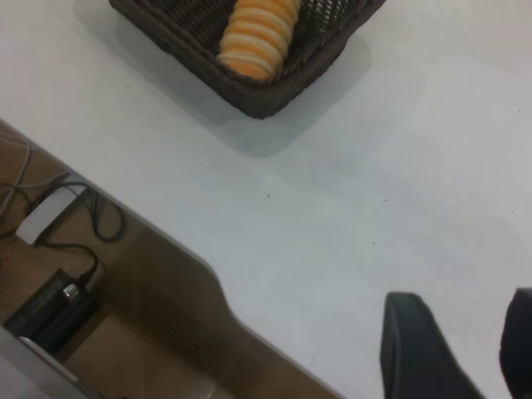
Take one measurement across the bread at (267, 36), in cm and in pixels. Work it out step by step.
Physical size ≈ 6.3 cm
Opposite edges: (228, 24), (290, 43)
Size in the image = √((290 − 228)² + (43 − 24)²) = 65 px
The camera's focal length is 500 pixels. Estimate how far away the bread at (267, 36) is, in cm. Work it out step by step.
Depth = focal length × physical size ÷ size in the image = 500 × 6.3 ÷ 65 = 48.5 cm
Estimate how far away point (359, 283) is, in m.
0.434
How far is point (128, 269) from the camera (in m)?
1.288
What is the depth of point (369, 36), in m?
0.556
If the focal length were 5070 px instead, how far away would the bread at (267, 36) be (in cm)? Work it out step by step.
Depth = focal length × physical size ÷ size in the image = 5070 × 6.3 ÷ 65 = 491.4 cm
